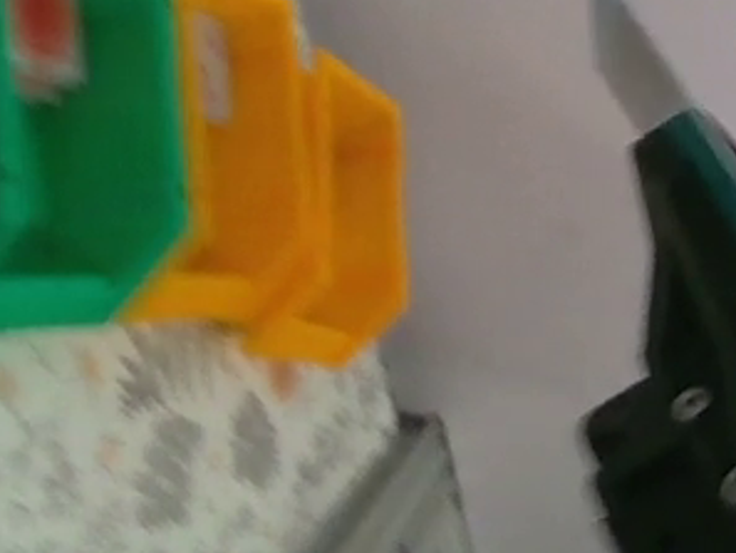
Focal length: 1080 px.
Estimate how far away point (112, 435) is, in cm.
53.8
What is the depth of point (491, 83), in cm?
84.7
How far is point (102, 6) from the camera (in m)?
0.49
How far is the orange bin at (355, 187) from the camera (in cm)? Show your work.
Real size ≈ 18.1 cm
Edges: (316, 363), (381, 93)
Size in the image = √((381 - 316)² + (363 - 93)²) = 278 px
Depth = focal length · real size / size in the image = 1080 · 18.1 / 278 = 70.3 cm
